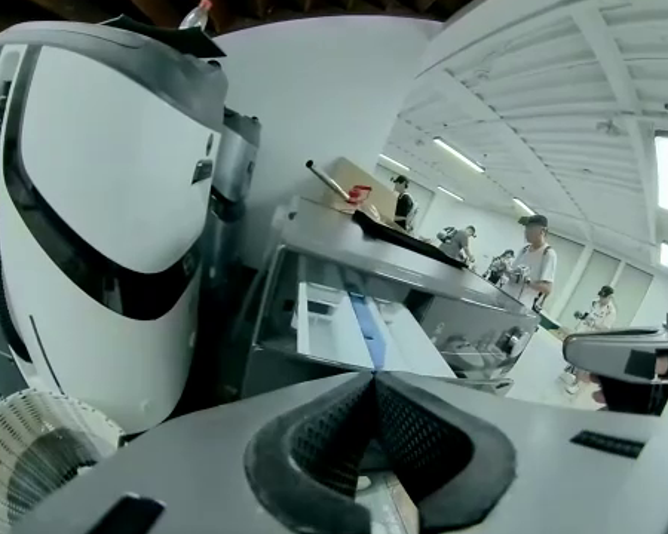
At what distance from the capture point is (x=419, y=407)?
0.066 m

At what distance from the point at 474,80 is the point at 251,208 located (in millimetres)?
2568

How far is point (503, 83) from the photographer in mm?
1440

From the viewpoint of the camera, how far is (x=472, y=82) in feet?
5.558

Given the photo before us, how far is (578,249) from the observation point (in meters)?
3.484

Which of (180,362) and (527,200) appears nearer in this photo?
(180,362)

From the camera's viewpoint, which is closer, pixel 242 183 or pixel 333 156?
pixel 242 183

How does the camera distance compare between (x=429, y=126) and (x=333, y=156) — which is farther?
(x=429, y=126)

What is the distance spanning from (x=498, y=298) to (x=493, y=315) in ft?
0.338

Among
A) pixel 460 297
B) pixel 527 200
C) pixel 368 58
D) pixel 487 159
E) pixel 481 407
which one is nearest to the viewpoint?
pixel 481 407

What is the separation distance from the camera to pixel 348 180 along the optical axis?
1499 mm

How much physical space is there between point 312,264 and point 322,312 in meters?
0.071

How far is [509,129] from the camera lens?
6.758 ft

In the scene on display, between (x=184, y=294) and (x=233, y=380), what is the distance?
0.580 meters

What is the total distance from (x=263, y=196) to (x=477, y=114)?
9.136ft

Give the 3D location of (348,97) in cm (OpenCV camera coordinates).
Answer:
(6.3, -120.7, 136.3)

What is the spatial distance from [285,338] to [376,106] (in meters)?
1.797

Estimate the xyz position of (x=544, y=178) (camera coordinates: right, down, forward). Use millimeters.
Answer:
(3445, -1499, 2600)

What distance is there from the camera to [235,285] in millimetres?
1400

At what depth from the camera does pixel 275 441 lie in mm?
55

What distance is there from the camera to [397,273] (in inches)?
11.28

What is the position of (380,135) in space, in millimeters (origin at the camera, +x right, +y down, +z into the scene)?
(346, -1052, 1599)

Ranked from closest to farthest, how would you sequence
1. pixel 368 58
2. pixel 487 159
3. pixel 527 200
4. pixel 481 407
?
1. pixel 481 407
2. pixel 368 58
3. pixel 487 159
4. pixel 527 200
